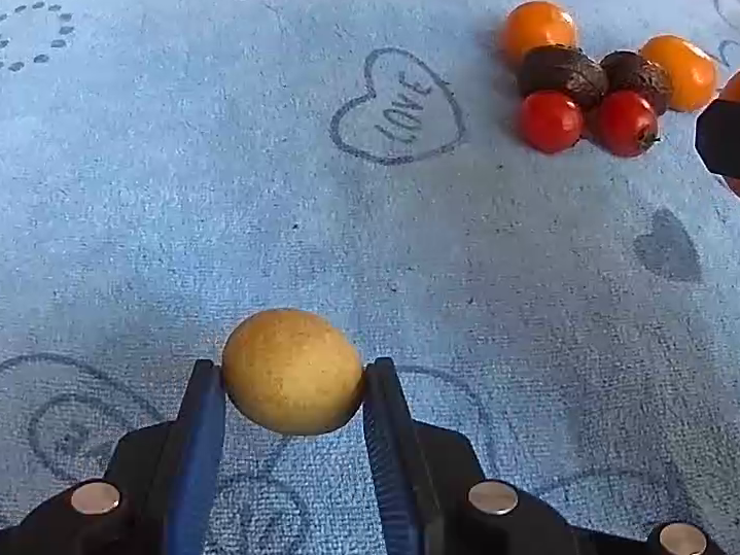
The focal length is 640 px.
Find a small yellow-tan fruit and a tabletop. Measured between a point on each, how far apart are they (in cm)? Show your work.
Small yellow-tan fruit: pixel (292, 372), depth ≈ 11.1 cm
Tabletop: pixel (198, 155), depth ≈ 24.2 cm
Offset across the image ≈ 6.3 cm
Depth offset = 24.2 - 11.1 = 13.1 cm
Total distance = √(offset across the image² + depth offset²) = √(6.3² + 13.1²) = 14.5 cm
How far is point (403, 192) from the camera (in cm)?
23.0
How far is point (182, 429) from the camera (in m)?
0.093
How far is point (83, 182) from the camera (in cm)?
22.8
